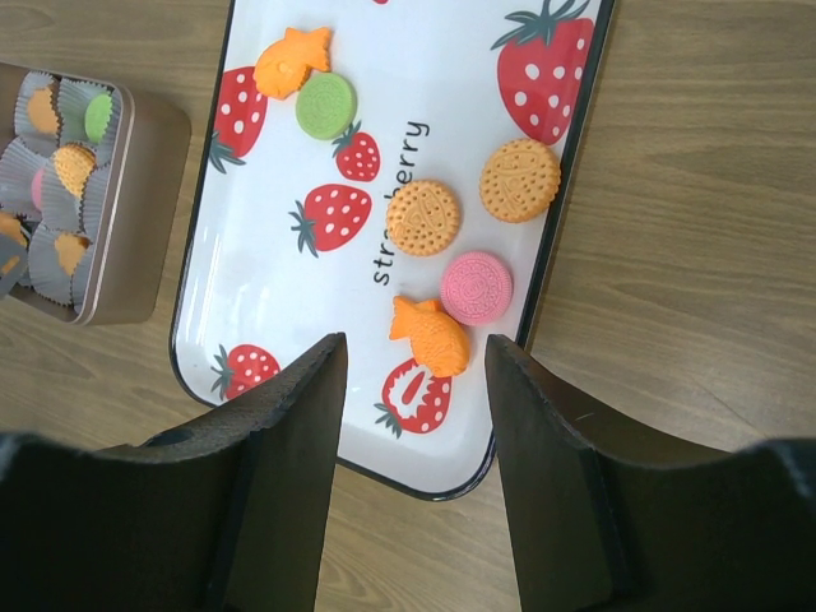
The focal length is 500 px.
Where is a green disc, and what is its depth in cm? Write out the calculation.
Position in the image: (327, 98)
Edges: (311, 136), (341, 76)
Size in the image = √((341 - 311)² + (136 - 76)²) = 67 px
Real size ≈ 4.3 cm
Depth = focal length · real size / size in the image = 500 · 4.3 / 67 = 32.1 cm
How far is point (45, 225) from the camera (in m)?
0.421
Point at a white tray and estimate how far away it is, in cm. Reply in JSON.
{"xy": [417, 60], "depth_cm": 31.7}
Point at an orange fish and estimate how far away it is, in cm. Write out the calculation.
Position in the image: (440, 344)
Edges: (394, 301), (467, 366)
Size in the image = √((467 - 394)² + (366 - 301)²) = 98 px
Real size ≈ 6.3 cm
Depth = focal length · real size / size in the image = 500 · 6.3 / 98 = 32.1 cm
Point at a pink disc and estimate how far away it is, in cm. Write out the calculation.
Position in the image: (477, 283)
Edges: (476, 253), (476, 324)
Size in the image = 324 - 253 = 71 px
Real size ≈ 4.2 cm
Depth = focal length · real size / size in the image = 500 · 4.2 / 71 = 29.6 cm
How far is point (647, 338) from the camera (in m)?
0.273
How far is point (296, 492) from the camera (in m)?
0.091
